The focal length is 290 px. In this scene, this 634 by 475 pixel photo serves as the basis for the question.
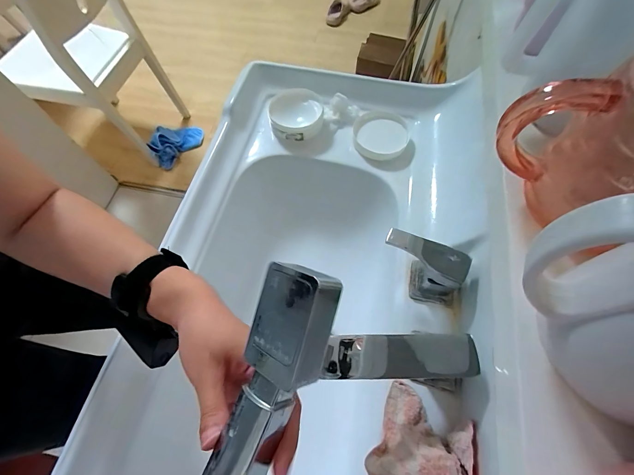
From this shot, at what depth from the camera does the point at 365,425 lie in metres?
0.417

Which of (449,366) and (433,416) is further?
(433,416)

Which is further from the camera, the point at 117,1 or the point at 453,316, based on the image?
the point at 117,1

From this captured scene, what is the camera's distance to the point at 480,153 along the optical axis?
516 mm

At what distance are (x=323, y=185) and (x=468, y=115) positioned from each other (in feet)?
0.926

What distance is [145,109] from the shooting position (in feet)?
5.224

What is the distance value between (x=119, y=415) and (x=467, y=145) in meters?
0.668

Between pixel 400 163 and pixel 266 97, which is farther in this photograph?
pixel 266 97

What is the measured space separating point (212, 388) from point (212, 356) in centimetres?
2.1

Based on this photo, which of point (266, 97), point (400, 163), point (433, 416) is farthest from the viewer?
point (266, 97)

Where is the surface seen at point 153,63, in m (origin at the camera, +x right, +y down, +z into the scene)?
(-0.784, -0.835, 1.397)

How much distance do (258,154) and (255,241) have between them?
0.203m

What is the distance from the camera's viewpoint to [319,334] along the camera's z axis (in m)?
0.164

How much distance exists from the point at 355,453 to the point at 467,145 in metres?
0.525

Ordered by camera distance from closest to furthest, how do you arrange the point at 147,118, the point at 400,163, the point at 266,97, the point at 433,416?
the point at 433,416 → the point at 400,163 → the point at 266,97 → the point at 147,118

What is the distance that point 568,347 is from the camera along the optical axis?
0.441 feet

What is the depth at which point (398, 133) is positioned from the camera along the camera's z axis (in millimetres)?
544

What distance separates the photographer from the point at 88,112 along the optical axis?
1.435 meters

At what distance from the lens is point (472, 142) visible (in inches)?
20.25

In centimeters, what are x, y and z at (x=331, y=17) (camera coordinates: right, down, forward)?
(10.1, -153.0, 202.8)

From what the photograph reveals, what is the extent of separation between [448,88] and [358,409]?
0.574 m

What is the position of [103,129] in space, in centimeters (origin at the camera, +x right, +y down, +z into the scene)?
(-102.1, -51.8, 139.4)

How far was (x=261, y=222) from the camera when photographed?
65.0 centimetres
